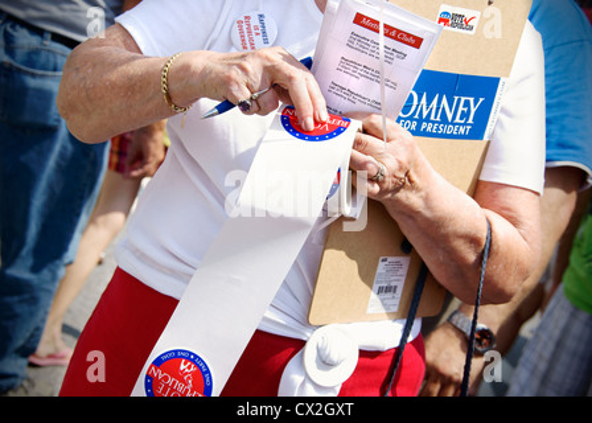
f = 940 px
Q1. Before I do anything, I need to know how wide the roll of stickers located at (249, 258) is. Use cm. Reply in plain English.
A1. The real-world width of the roll of stickers located at (249, 258) is close to 8.9 cm.

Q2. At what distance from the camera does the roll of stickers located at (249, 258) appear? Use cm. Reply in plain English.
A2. Measured from the camera, the roll of stickers located at (249, 258) is 108.5 cm away.

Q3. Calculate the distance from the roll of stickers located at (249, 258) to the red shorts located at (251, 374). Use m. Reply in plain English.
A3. distance from the roll of stickers located at (249, 258) to the red shorts located at (251, 374) is roughly 0.195 m

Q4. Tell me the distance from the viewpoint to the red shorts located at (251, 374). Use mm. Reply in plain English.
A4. The camera sees the red shorts located at (251, 374) at a depth of 1203 mm.

